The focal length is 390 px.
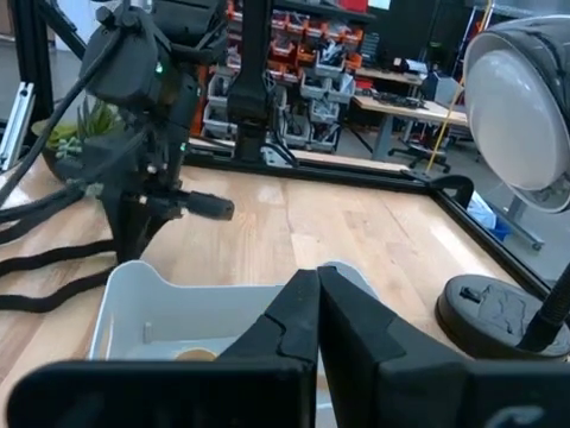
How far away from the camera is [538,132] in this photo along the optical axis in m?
0.224

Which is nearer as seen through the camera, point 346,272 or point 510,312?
point 346,272

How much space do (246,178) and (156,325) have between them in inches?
16.13

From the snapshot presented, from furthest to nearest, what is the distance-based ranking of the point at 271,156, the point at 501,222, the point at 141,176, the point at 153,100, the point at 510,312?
the point at 501,222, the point at 271,156, the point at 510,312, the point at 141,176, the point at 153,100

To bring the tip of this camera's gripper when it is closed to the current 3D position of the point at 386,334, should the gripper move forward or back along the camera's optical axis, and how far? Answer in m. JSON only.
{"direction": "back", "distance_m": 0.043}

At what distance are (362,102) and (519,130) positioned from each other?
2.179m

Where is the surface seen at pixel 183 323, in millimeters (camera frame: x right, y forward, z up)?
(-85, 316, -91)

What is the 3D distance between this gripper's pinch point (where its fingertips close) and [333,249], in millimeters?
414

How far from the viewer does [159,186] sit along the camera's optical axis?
1.192 feet

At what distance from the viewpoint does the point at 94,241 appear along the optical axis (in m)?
0.435

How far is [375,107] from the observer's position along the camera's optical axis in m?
2.312

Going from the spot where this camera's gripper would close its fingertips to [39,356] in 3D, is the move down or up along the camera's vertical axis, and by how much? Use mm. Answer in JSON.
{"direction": "down", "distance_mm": 90}

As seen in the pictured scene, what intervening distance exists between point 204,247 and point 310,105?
1906 millimetres

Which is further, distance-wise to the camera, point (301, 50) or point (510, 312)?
point (301, 50)

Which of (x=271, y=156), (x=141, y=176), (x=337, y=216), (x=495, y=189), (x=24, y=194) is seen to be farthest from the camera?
(x=495, y=189)

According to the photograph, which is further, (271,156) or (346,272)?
(271,156)

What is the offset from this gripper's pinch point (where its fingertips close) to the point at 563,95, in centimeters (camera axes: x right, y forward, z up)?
(14.5, 10.3, 8.4)

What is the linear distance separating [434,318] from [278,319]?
1.304ft

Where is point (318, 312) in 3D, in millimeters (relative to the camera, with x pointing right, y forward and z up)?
(7, 83, -21)

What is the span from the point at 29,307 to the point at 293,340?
13.66 inches

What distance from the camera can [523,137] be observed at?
9.33 inches

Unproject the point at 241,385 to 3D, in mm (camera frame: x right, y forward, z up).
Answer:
(-4, 34, -15)

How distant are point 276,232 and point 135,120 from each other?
0.834 feet

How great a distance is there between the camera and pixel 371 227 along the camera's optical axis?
1.953 feet

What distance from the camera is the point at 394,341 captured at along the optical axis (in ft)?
0.208

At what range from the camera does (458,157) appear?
396.0cm

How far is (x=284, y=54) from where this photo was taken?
2.190m
